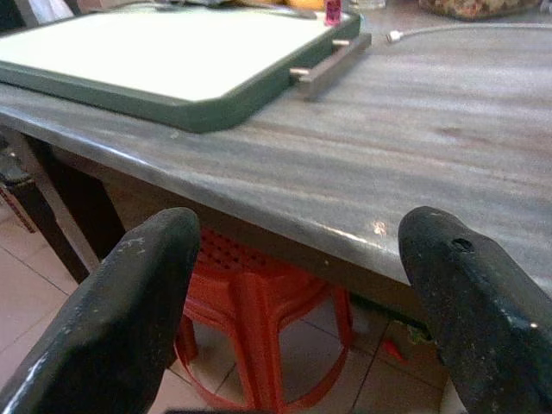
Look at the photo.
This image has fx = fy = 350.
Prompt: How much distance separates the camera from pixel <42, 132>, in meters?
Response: Around 0.286 metres.

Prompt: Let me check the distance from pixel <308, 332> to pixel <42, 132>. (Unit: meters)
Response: Around 0.751 metres.

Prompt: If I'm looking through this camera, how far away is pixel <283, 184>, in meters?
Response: Around 0.195 metres.

